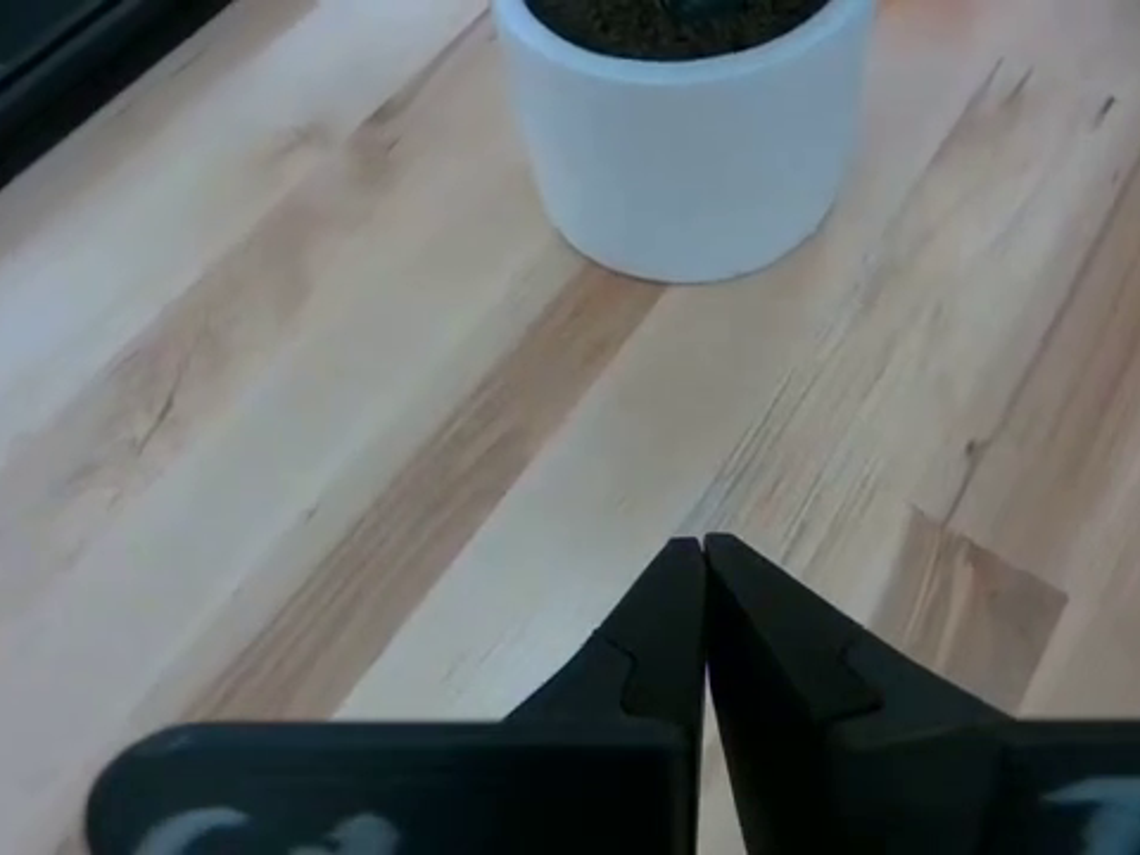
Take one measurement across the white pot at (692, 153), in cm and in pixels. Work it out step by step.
Real size ≈ 9.1 cm
Opposite edges: (528, 141), (856, 141)
Size in pixels = 856 - 528 = 328 px
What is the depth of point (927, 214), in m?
0.23
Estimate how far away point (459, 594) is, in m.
0.19
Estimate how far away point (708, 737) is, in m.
0.17
